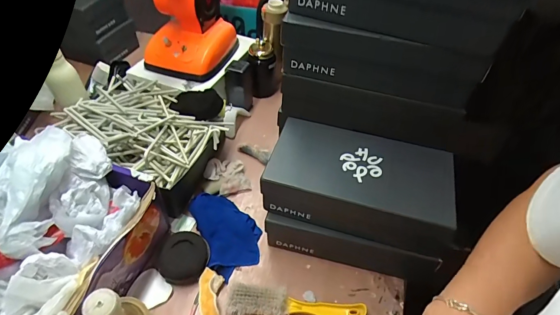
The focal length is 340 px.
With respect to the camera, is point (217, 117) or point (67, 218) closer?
point (67, 218)

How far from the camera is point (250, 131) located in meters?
0.874

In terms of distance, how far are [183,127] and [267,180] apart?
281mm

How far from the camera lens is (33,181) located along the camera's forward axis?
46.9cm

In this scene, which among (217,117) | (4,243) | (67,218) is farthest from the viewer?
(217,117)

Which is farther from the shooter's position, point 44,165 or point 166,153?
point 166,153

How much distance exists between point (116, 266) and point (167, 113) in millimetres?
326

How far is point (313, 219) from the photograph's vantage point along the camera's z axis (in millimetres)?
582

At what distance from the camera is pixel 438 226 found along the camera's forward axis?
497 mm

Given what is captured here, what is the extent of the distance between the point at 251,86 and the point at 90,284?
59.3cm

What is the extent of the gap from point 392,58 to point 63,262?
540 millimetres

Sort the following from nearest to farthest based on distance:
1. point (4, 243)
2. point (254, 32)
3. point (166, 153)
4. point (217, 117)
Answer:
1. point (4, 243)
2. point (166, 153)
3. point (217, 117)
4. point (254, 32)

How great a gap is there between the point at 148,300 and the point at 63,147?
286mm

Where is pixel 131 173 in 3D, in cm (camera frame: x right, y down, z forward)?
(-24.8, 2.7, 57.4)

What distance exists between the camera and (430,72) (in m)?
0.501

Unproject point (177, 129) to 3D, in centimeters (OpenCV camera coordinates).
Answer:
(-21.7, -6.0, 72.9)

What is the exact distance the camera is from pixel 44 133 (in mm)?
524

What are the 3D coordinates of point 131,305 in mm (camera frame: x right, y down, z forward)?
(-221, 219, 509)

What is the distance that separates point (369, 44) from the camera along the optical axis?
0.485 meters

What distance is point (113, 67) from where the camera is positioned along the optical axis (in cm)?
89.2

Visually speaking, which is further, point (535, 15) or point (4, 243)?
point (535, 15)

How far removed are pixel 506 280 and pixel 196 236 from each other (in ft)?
1.582

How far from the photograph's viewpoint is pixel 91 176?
1.792 feet
